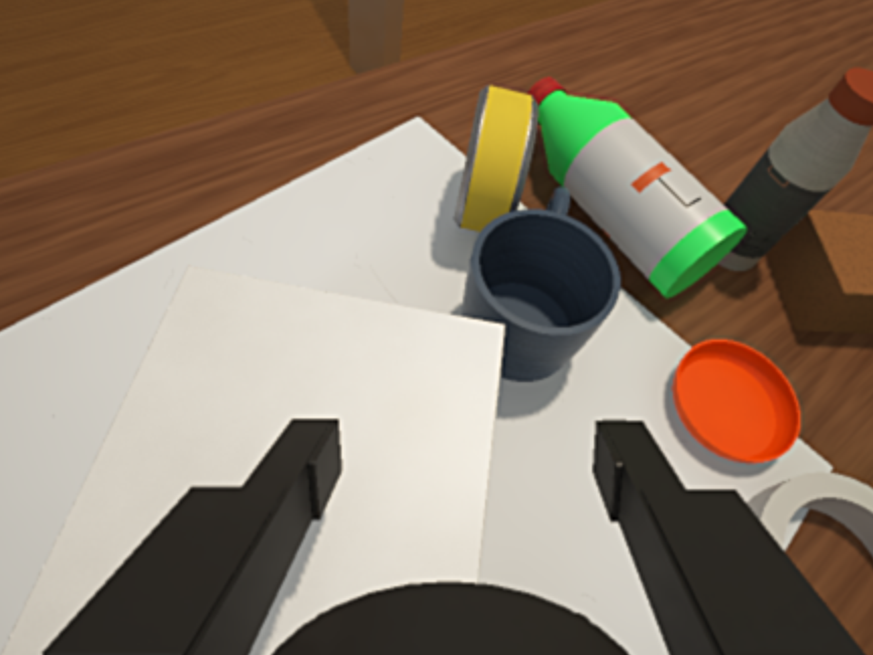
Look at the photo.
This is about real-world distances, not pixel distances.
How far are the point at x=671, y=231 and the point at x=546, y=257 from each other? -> Approx. 7.6 cm.
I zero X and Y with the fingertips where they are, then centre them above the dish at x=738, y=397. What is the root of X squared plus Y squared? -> Approx. 18.8 cm.
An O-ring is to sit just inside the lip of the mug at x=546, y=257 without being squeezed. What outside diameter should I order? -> Approx. 7.0 cm.
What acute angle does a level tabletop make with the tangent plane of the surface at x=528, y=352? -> Approx. 87°.
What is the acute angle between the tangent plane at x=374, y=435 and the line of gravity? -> Approx. 90°.
